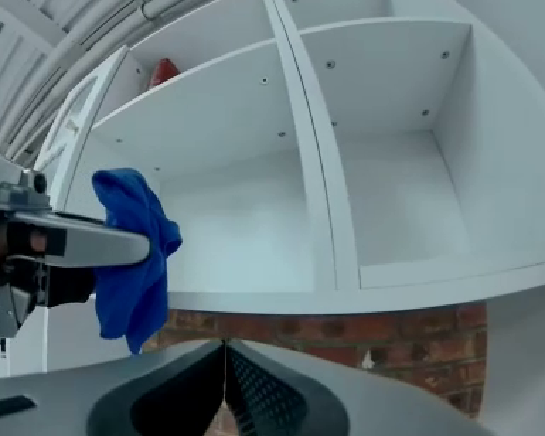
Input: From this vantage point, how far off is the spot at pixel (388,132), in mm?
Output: Maybe 424 millimetres.
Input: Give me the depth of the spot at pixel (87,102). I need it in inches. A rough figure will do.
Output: Estimated at 14 inches.
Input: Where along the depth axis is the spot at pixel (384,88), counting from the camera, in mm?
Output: Somewhere near 323 millimetres.
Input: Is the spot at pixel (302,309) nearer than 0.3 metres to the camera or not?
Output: yes
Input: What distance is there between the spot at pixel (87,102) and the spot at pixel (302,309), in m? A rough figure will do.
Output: About 0.58 metres, straight-line.
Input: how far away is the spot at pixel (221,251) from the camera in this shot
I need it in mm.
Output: Depth: 439 millimetres.
